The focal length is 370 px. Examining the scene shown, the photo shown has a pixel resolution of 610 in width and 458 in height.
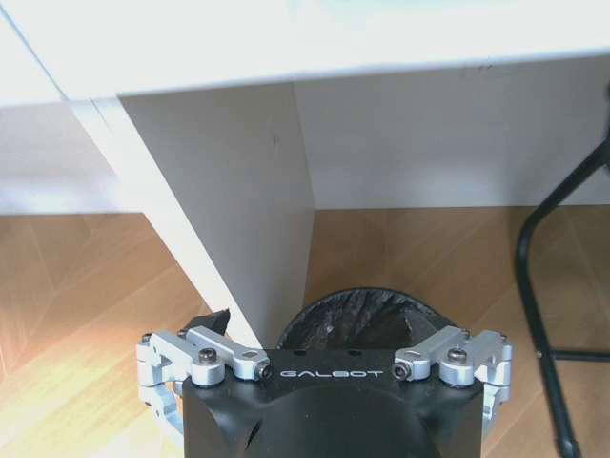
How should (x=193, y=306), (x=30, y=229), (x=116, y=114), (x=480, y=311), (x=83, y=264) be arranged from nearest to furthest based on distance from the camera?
(x=116, y=114) < (x=480, y=311) < (x=193, y=306) < (x=83, y=264) < (x=30, y=229)

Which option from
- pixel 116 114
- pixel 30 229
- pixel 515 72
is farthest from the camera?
pixel 30 229

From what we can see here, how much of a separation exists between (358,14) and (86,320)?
941 millimetres

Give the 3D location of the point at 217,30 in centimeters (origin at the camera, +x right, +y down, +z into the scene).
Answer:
(-4.3, -10.4, 19.1)

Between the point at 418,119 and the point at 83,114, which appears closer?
the point at 83,114

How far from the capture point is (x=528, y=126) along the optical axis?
75.8 centimetres

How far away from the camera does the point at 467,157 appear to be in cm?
83.4

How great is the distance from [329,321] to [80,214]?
935mm

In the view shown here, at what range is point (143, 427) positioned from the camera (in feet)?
2.337

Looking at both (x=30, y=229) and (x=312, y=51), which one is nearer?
(x=312, y=51)

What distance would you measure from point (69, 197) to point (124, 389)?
63.1 cm

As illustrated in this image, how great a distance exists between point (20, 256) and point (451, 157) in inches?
46.55

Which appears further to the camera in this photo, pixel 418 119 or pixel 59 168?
pixel 59 168

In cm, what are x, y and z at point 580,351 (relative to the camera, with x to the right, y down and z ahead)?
(51.6, 22.2, 68.3)

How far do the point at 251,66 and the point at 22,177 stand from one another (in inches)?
44.97

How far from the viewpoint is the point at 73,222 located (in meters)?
1.107

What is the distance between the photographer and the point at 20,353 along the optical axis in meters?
0.854

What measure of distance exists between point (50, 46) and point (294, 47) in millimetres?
132

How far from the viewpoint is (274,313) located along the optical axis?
61.0 cm

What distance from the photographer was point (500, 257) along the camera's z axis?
83.7 cm

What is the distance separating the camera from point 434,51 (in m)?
0.192

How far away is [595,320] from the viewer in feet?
2.377

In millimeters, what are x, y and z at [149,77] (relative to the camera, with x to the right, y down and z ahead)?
(-87, -88, 213)
